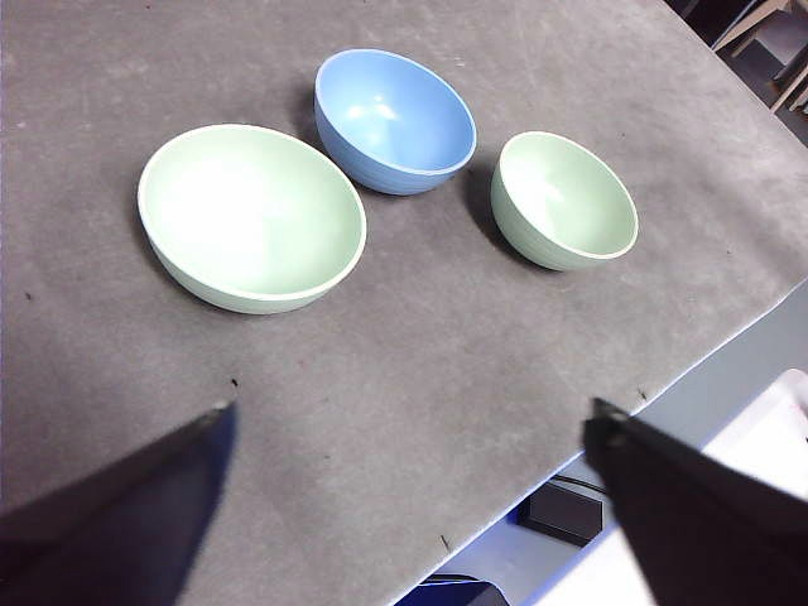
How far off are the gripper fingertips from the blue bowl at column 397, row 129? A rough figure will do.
approx. 17 inches
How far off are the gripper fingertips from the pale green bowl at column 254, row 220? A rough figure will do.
approx. 12 inches
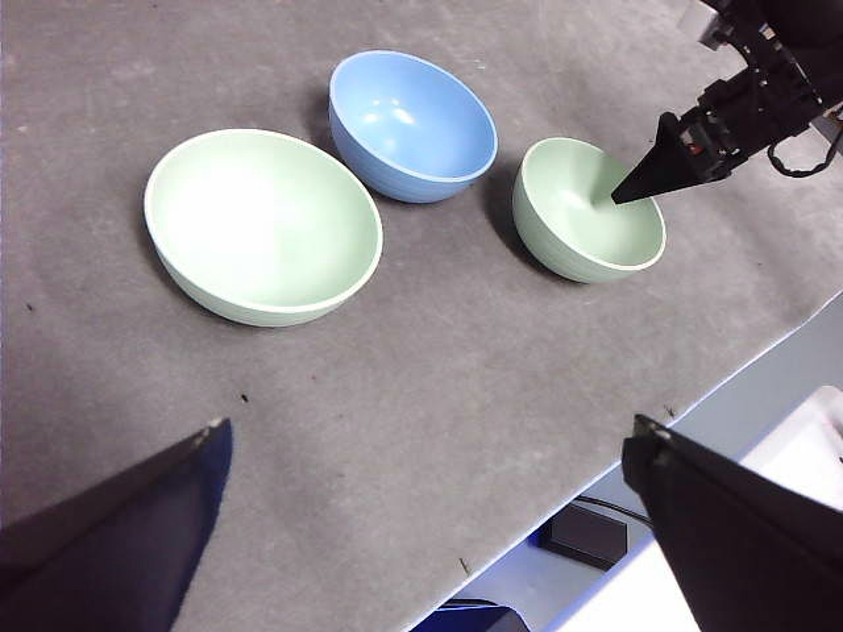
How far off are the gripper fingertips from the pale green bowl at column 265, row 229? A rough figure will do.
approx. 12 inches
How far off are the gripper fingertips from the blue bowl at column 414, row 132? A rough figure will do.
approx. 17 inches
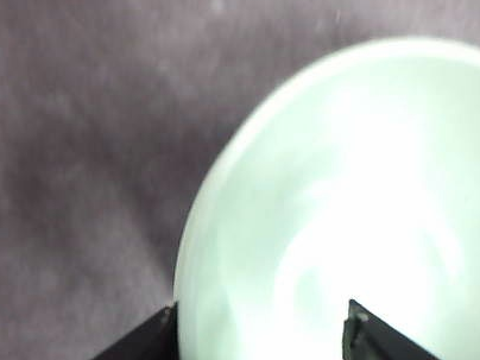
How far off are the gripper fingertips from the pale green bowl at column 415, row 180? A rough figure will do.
approx. 4 inches
